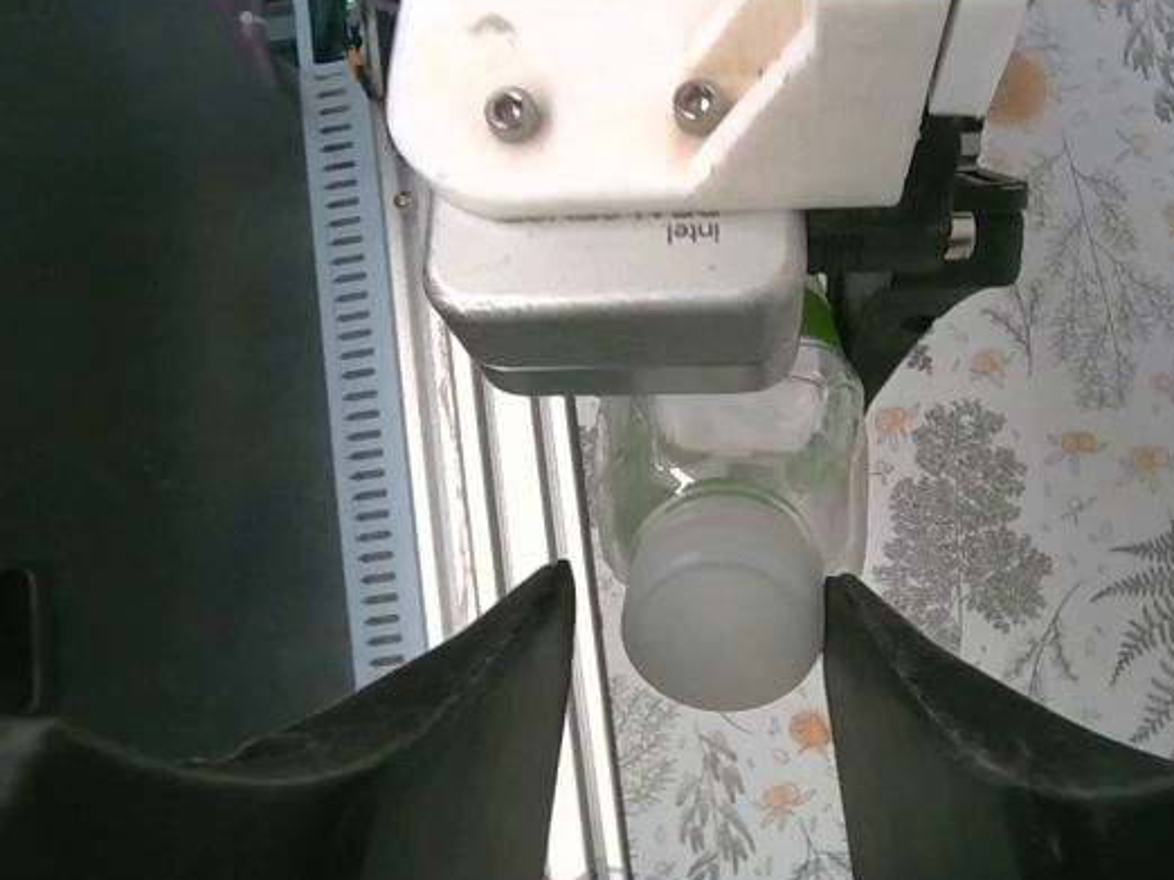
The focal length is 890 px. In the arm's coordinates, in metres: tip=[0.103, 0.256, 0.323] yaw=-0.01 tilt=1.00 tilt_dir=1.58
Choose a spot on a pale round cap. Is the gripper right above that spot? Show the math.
Pale round cap: pixel (725, 575)
Where the gripper would land: (695, 589)
Error right in the image ≈ 0.005 m
Error up in the image ≈ 0.002 m
Image right, in the arm's axes = (cos(yaw), sin(yaw)) = (cos(-0.01), sin(-0.01)) = (1.000, -0.010)
Image up, in the arm's axes = (-sin(yaw), cos(yaw)) = (0.010, 1.000)
Move = error right · image right + error up · image up = 0.005 · (1.000, -0.010) + 0.002 · (0.010, 1.000) = (0.005, 0.002) m
Target = tip + move = (0.103, 0.256) + (0.005, 0.002) = (0.108, 0.258) m
Length of the move = √(0.005² + 0.002²) = 0.005 m
Lined up (within 0.02 m)? 0.005 < 0.02, so yes
